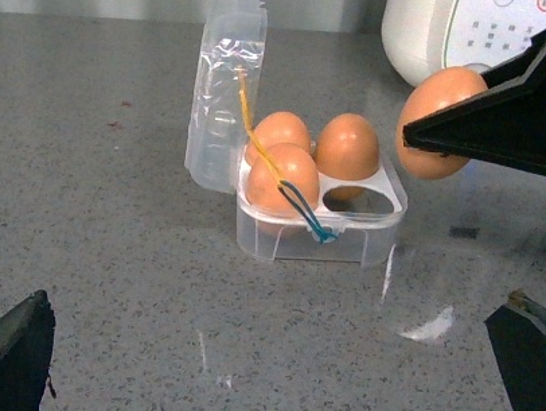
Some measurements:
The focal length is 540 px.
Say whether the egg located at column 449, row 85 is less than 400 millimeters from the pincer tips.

Yes

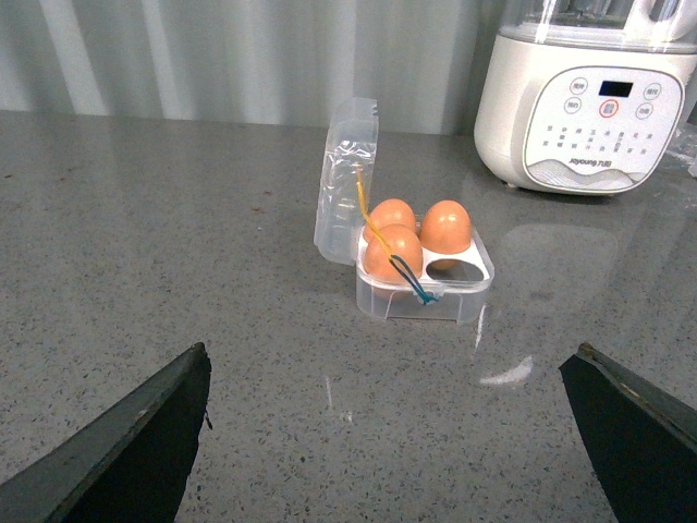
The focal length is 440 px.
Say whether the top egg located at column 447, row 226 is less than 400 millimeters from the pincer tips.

Yes

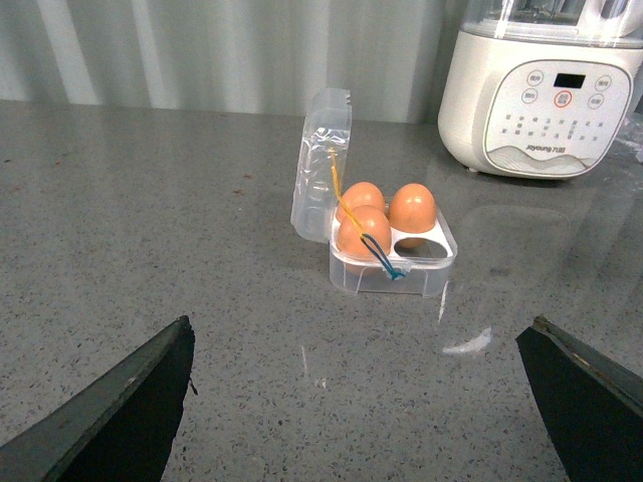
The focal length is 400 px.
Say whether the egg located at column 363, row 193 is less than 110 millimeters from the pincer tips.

No

